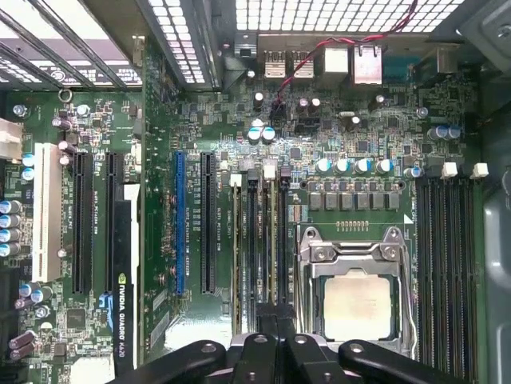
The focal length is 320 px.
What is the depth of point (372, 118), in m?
0.21
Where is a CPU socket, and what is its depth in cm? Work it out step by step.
Location: (355, 304)
Endpoints: (299, 291), (410, 291)
Apparent size = 410 - 299 = 111 px
Physical size ≈ 7.3 cm
Distance = focal length × physical size / apparent size = 320 × 7.3 / 111 = 21.0 cm
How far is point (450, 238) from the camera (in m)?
0.21
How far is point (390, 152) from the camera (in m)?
0.21
